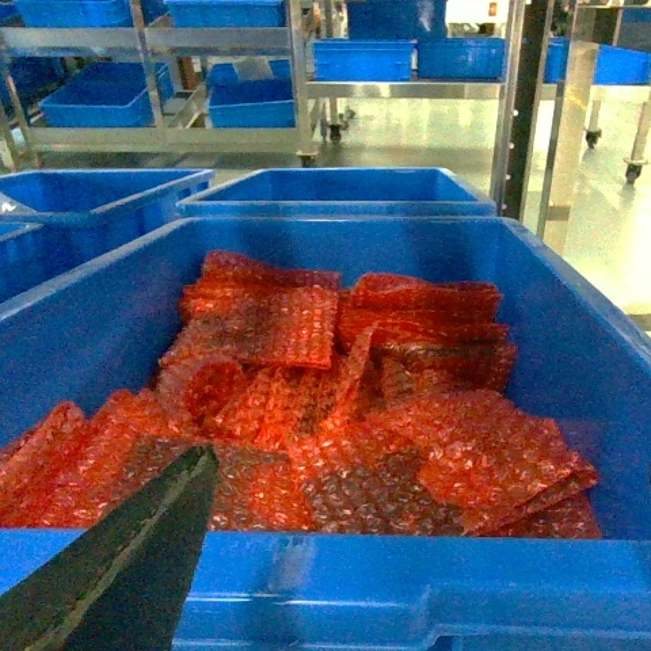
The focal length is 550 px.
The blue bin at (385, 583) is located 4.5 centimeters from the end effector's fingertips.
